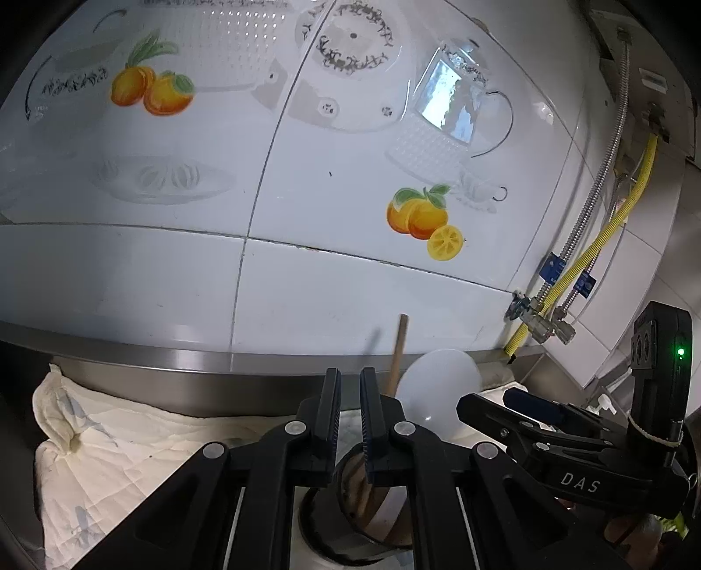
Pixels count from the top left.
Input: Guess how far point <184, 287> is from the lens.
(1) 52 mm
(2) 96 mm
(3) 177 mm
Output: (3)
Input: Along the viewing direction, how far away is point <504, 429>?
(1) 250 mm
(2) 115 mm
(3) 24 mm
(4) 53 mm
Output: (2)
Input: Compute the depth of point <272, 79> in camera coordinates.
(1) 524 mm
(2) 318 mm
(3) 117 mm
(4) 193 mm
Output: (3)
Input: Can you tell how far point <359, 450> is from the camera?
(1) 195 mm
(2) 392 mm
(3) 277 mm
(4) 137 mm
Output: (1)
